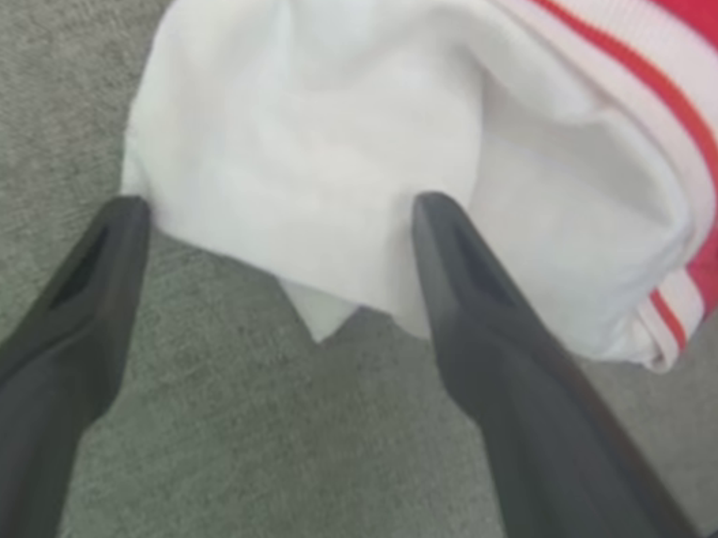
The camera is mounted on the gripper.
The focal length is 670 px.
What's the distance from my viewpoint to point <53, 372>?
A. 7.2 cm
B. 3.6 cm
A.
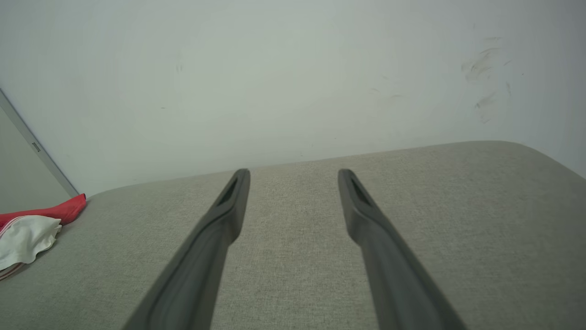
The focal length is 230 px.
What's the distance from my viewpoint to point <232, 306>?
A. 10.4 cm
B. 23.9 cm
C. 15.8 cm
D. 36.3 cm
B.
